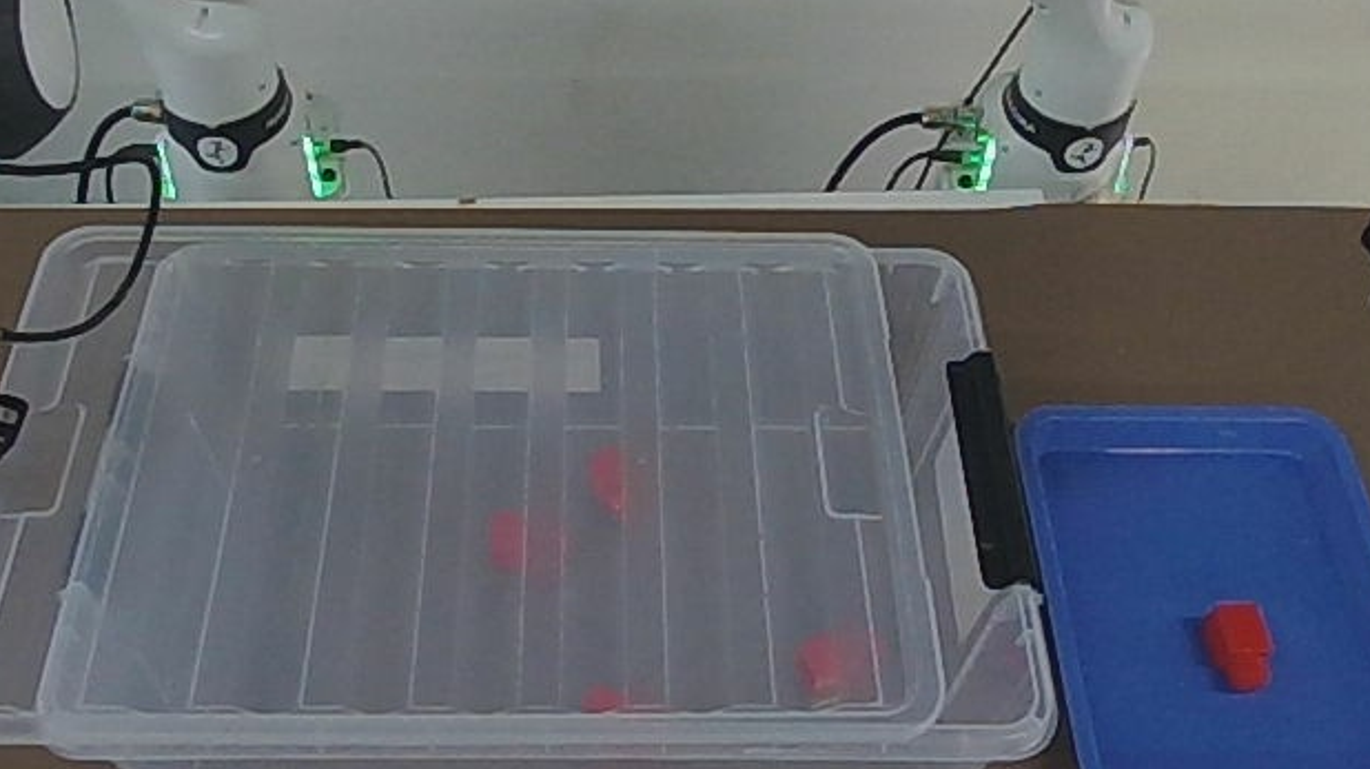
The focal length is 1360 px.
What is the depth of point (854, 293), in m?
0.955
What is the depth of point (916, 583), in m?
0.819
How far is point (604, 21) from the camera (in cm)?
182.1
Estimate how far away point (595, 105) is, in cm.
193.8
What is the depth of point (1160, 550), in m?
1.037
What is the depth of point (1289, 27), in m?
1.861
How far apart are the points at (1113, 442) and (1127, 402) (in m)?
0.064
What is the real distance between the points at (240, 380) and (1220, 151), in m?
1.663
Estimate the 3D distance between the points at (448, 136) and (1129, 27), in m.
1.035
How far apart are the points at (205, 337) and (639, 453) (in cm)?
30.8
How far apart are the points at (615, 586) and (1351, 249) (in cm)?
82.7
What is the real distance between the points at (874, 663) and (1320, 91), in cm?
156.8
